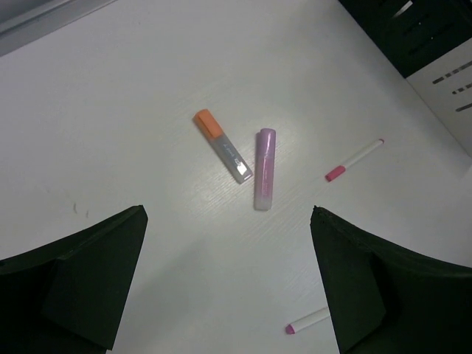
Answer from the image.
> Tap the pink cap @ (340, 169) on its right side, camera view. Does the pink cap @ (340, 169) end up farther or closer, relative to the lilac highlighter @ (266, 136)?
closer
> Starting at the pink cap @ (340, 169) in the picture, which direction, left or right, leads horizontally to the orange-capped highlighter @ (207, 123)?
left
